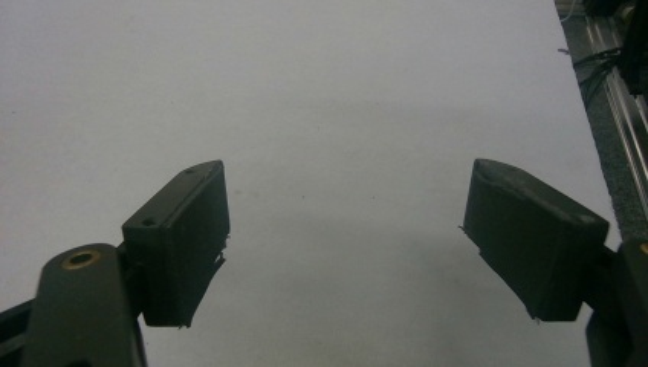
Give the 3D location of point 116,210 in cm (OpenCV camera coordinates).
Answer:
(-8.7, 1.1, 13.8)

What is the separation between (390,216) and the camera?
0.421ft

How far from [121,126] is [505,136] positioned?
0.178 m

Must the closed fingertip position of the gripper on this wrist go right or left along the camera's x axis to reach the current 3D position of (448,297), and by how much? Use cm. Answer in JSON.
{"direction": "right", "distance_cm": 3.4}

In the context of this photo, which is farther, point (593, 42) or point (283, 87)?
point (593, 42)

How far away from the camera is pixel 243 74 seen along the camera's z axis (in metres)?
0.172

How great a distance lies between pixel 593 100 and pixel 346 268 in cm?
120.8

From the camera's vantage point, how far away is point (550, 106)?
14.8 cm

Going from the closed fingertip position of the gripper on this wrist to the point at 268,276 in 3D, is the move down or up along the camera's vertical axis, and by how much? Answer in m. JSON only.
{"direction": "down", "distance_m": 0.027}

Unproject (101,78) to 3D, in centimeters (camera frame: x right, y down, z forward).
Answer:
(-12.0, -5.7, 17.9)

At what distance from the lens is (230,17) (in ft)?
0.643

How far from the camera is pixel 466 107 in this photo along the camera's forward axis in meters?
0.151

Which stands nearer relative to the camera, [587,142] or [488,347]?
[488,347]

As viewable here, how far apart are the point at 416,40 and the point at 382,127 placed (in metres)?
0.061

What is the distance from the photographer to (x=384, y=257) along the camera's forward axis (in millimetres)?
121

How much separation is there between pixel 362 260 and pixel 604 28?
1.411 metres

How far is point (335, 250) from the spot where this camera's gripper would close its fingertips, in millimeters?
22

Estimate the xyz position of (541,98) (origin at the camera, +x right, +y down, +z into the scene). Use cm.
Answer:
(10.0, -3.9, 15.1)

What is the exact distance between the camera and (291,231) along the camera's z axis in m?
0.128

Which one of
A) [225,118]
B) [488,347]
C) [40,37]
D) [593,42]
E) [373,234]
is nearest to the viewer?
[488,347]

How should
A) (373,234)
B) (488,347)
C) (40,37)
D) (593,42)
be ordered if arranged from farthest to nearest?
(593,42)
(40,37)
(373,234)
(488,347)

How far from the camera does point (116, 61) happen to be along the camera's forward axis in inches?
7.27

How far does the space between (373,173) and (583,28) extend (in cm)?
136.9

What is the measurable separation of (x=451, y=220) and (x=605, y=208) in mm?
54

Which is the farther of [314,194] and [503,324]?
[314,194]

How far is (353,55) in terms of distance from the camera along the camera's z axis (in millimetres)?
173

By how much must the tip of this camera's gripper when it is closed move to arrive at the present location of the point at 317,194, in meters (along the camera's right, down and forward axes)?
(-0.011, -0.002, 0.023)
